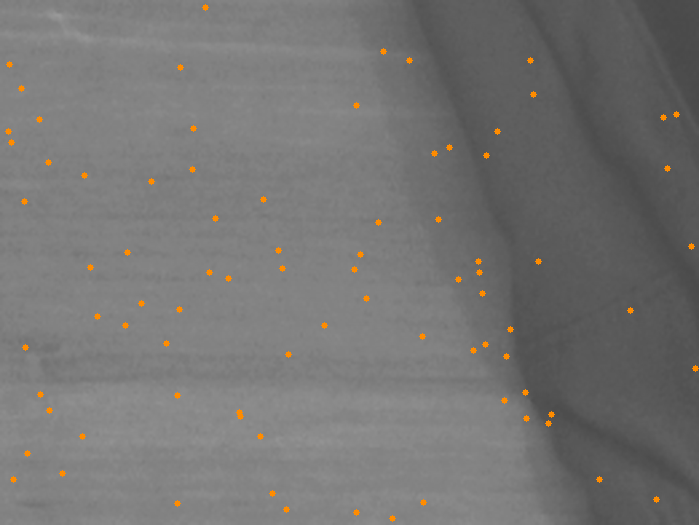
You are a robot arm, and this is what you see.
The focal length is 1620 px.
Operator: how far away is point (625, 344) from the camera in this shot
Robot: 9.1 inches.
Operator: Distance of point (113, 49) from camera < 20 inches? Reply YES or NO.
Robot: YES.
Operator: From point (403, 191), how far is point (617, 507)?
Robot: 2.3 inches.
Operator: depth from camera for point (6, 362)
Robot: 9.9 inches.
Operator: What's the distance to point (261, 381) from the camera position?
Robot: 9.8 inches.
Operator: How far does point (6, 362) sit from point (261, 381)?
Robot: 1.5 inches.
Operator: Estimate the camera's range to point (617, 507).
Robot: 9.2 inches.
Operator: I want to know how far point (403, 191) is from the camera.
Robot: 9.8 inches.
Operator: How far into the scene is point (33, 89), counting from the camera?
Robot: 10.1 inches.
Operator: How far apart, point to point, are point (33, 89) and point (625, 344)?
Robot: 3.9 inches.
